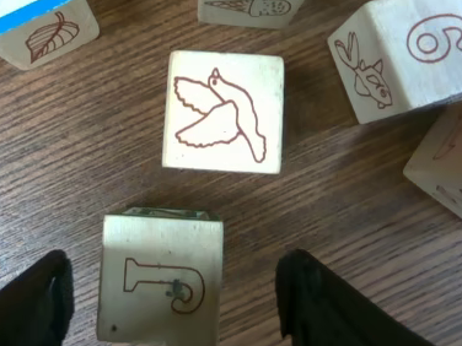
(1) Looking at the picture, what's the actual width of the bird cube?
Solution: It's about 1.2 inches across.
